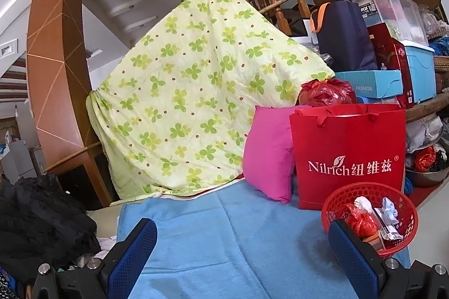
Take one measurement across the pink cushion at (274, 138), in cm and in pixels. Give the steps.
True span ≈ 37.2 cm
Endpoints: (264, 193), (280, 108)
Span in pixels = √((280 − 264)² + (193 − 108)²) = 86 px
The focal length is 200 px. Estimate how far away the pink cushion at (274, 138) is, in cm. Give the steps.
Distance = focal length × true span / span in pixels = 200 × 37.2 / 86 = 86.5 cm
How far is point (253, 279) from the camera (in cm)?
45.4
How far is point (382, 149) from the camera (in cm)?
44.8
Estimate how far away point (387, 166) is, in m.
0.46
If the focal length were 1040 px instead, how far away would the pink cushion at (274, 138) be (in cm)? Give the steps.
Distance = focal length × true span / span in pixels = 1040 × 37.2 / 86 = 449.9 cm
